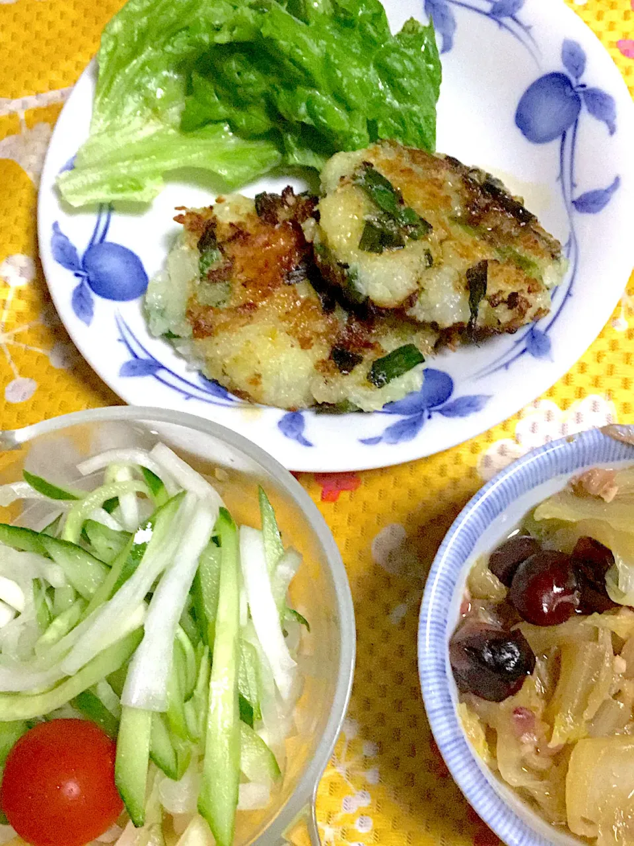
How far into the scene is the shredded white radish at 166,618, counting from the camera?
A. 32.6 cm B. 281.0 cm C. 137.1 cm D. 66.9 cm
A. 32.6 cm
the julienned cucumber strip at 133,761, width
0.9 cm
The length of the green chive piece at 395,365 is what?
2.1 cm
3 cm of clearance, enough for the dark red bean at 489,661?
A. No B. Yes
B. Yes
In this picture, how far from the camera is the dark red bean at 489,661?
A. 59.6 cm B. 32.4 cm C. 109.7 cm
B. 32.4 cm
